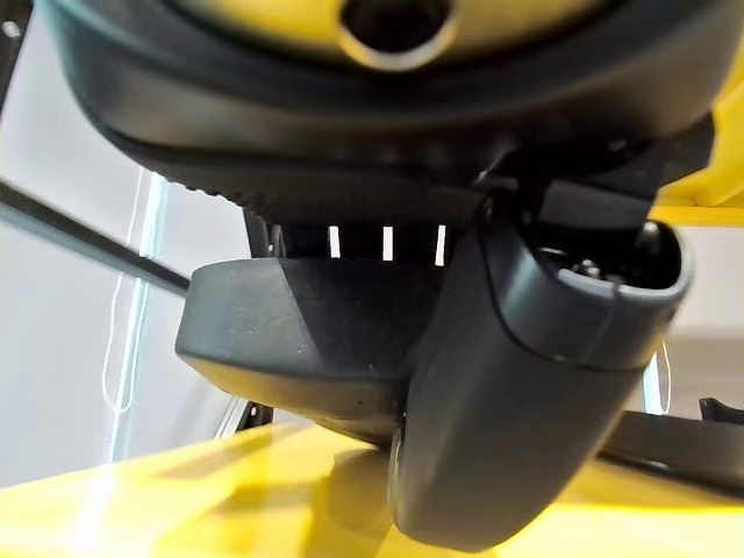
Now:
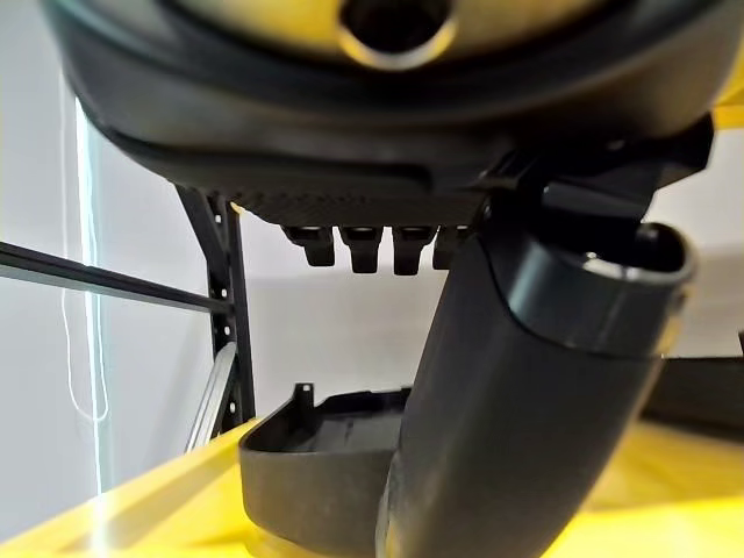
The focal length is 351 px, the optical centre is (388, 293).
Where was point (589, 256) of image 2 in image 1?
on the gripper
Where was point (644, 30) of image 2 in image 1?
on the gripper
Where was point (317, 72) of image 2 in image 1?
on the gripper
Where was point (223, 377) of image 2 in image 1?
hidden
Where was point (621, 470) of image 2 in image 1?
hidden
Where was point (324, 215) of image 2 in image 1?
on the gripper
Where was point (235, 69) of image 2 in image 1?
on the gripper
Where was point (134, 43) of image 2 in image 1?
on the gripper
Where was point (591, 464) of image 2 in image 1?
on the gripper
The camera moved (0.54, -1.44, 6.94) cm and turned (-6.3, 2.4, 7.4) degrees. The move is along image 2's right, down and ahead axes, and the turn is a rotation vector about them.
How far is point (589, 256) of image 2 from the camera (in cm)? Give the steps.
In image 1: it moves with the camera, so can't triangulate
Depth ≈ 5.5 cm
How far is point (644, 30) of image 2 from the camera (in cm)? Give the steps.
In image 1: it moves with the camera, so can't triangulate
Depth ≈ 4.4 cm
